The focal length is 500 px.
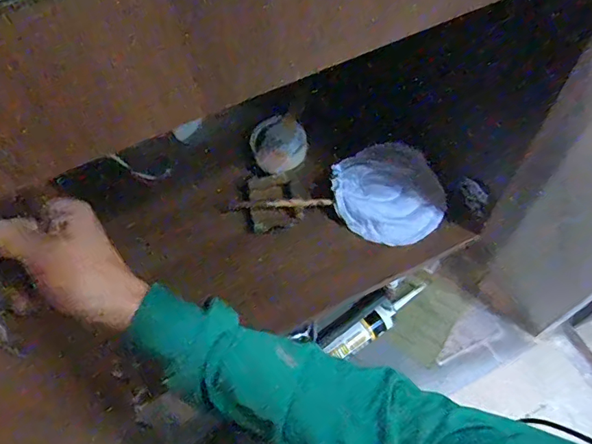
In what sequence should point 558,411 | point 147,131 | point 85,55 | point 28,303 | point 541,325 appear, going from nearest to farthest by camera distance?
point 28,303 < point 85,55 < point 147,131 < point 558,411 < point 541,325

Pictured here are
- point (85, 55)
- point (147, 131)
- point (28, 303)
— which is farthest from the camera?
point (147, 131)

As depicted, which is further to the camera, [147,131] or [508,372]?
[508,372]

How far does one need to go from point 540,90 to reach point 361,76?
9.18 inches

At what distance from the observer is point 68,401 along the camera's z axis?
34.3 cm

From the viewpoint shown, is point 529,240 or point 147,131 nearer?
point 147,131

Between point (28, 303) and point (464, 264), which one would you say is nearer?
point (28, 303)

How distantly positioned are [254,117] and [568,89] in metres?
0.410

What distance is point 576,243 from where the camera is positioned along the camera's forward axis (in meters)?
0.789

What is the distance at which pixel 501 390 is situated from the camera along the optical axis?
836 millimetres

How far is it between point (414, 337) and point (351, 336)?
0.113 metres

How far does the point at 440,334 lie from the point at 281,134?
1.455ft

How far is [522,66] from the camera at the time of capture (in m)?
0.529

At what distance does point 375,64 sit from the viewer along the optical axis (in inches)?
26.11

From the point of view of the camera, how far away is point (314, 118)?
0.754 meters

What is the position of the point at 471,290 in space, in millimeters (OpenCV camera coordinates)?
(319, 124, 911)

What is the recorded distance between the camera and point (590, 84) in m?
0.508

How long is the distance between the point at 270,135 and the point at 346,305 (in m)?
0.315

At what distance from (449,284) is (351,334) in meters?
0.207

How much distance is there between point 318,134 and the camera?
0.764m

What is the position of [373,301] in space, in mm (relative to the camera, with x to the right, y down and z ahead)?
(132, 136, 856)

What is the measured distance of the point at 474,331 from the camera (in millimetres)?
875

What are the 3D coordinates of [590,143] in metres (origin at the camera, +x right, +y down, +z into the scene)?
(0.366, -0.098, 0.624)
